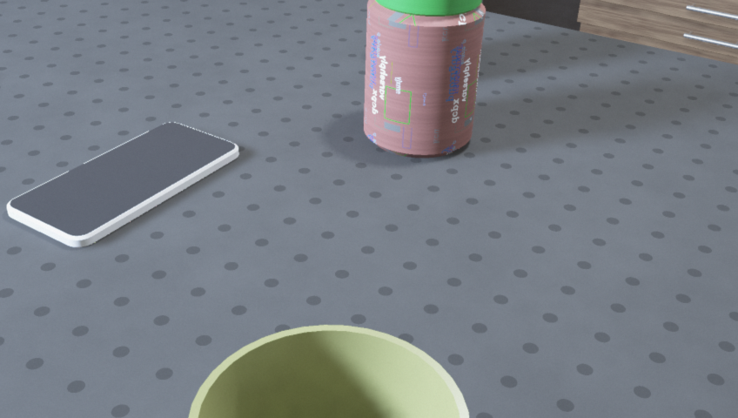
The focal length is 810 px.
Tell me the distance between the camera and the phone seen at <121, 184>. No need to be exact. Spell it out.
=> fifty-five centimetres
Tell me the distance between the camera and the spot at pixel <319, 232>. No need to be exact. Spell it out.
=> fifty-two centimetres
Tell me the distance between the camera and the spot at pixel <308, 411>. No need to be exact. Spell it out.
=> thirty-one centimetres
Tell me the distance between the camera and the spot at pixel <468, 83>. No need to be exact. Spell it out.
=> fifty-eight centimetres
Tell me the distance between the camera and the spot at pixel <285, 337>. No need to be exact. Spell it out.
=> twenty-nine centimetres
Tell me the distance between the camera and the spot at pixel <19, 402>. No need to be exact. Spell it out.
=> thirty-nine centimetres
